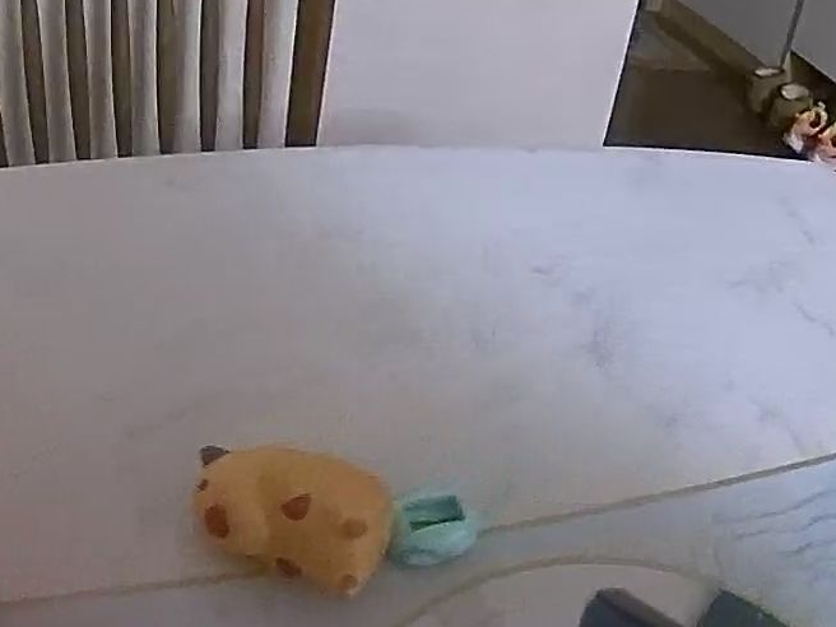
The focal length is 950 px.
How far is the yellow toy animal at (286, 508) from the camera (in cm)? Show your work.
Real size: about 7.3 cm
Edges: (200, 478), (388, 544)
Apparent size = sqrt((388 - 200)^2 + (544 - 478)^2) = 199 px
Distance from the camera = focal length * real size / apparent size = 950 * 7.3 / 199 = 34.8 cm
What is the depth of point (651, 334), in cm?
48.1
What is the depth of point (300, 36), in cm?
106.8
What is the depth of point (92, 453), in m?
0.401
